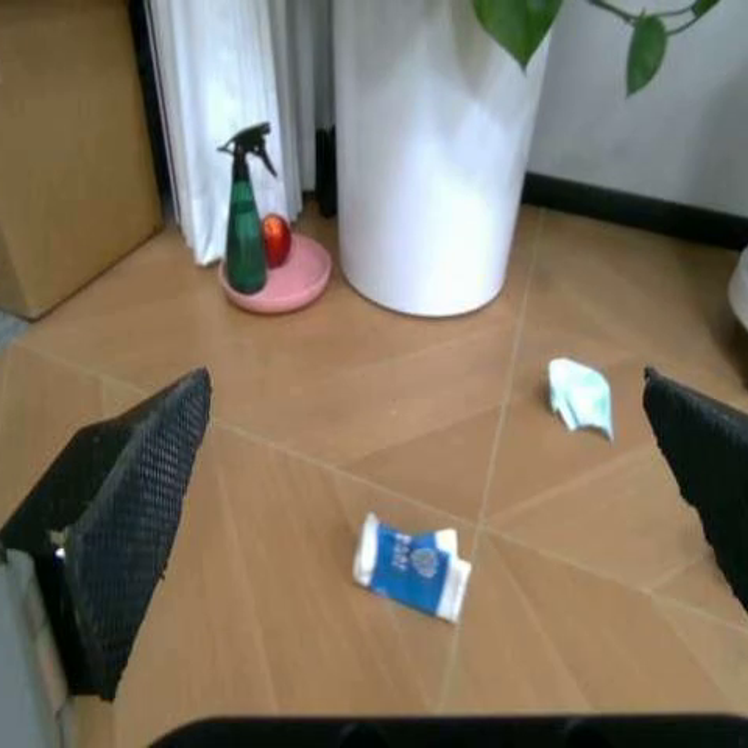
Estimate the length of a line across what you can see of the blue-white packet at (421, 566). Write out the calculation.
Actual size: about 11.9 cm
Edge pixels: (358, 550), (468, 579)
Size in the image = sqrt((468 - 358)^2 + (579 - 550)^2) = 114 px
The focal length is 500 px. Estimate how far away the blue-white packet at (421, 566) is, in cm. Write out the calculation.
Depth = focal length * actual size / size in the image = 500 * 11.9 / 114 = 52.2 cm
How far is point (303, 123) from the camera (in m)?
1.141
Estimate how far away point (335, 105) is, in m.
0.885
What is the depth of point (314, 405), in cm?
76.6
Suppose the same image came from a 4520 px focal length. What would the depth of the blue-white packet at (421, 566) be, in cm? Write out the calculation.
Depth = focal length * actual size / size in the image = 4520 * 11.9 / 114 = 471.8 cm
